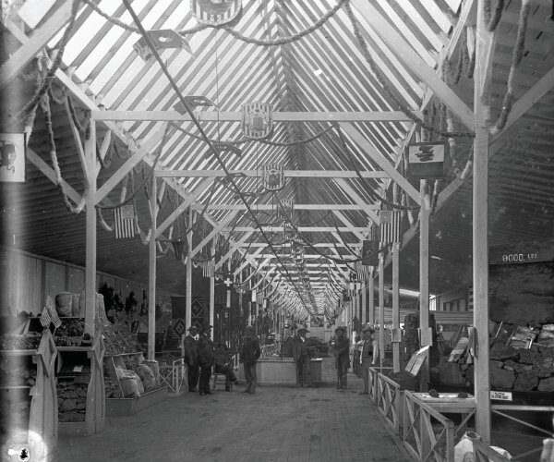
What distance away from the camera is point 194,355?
60.3 ft

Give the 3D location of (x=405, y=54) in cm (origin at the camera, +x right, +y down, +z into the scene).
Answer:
(150, -206, 884)

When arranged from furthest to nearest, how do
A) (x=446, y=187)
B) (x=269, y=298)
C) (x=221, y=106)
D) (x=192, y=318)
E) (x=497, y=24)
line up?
(x=269, y=298) → (x=192, y=318) → (x=221, y=106) → (x=446, y=187) → (x=497, y=24)

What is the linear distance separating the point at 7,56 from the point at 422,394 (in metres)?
6.96

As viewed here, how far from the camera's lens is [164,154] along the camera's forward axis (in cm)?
1758

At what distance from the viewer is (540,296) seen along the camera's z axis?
1135cm

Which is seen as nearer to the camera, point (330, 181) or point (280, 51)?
point (280, 51)

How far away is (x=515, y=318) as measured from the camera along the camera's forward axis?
37.8 feet

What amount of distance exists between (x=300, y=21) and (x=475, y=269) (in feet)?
23.9

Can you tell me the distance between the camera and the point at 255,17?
44.9 feet

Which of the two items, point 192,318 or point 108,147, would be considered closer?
point 108,147

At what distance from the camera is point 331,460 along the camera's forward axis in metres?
9.11

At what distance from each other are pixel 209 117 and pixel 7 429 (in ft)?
21.0

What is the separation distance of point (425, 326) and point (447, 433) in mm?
6498

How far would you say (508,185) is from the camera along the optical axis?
1459cm

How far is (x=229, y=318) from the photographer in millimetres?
29328

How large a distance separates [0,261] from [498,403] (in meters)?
12.9

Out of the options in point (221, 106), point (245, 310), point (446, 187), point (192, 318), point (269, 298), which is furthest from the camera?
point (269, 298)

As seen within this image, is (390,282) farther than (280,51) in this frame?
Yes

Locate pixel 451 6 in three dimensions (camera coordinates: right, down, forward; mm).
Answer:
(2192, -2831, 9562)

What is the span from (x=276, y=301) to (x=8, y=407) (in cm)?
4952

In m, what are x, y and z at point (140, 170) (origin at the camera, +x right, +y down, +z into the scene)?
(-2.88, -1.28, 16.08)

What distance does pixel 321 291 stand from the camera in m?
62.0
